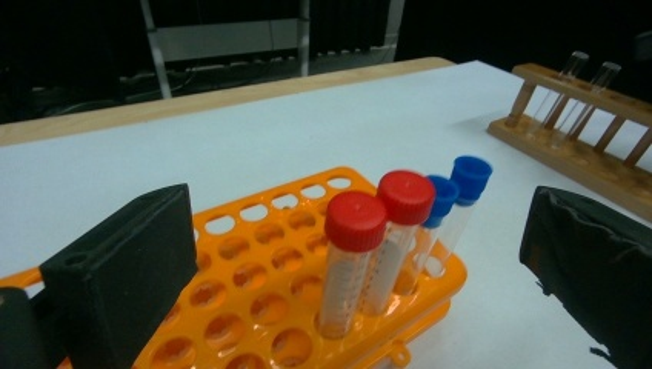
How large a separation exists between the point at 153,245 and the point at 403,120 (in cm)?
40.2

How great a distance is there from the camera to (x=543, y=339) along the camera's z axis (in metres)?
0.212

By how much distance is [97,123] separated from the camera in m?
0.406

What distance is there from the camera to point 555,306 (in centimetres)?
23.1

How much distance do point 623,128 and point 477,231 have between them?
1.162 feet

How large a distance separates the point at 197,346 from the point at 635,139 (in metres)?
0.560

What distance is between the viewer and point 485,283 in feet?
0.795

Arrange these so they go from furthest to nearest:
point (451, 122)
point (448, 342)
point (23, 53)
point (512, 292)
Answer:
point (23, 53), point (451, 122), point (512, 292), point (448, 342)

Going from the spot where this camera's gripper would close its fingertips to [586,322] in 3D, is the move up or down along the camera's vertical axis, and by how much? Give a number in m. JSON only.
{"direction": "down", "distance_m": 0.021}

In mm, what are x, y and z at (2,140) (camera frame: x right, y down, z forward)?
(-356, -49, 365)

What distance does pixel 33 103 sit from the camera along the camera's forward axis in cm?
156.8

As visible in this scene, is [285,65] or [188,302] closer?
[188,302]

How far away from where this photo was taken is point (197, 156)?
34.1 cm

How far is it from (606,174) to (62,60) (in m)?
1.925

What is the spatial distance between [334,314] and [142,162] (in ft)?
0.893

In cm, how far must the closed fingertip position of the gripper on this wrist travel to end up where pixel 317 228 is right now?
9.8

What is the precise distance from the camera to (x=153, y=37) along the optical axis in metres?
1.448

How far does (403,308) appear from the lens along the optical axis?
0.553 ft

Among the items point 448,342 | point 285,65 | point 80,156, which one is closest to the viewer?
point 448,342

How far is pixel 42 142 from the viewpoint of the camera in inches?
13.44

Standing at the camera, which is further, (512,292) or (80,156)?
(80,156)

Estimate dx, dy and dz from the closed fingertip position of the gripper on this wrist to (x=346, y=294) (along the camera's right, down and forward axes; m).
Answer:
(-0.001, 0.036, 0.018)

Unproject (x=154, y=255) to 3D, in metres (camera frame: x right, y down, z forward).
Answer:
(-0.037, 0.015, 0.071)

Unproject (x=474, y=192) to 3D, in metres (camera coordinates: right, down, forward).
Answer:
(0.065, 0.003, 0.146)

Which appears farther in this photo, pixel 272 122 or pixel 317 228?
pixel 272 122

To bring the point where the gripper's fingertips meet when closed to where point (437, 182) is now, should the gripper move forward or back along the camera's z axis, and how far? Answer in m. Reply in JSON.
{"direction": "forward", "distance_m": 0.028}

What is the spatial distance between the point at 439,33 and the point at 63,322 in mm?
1535
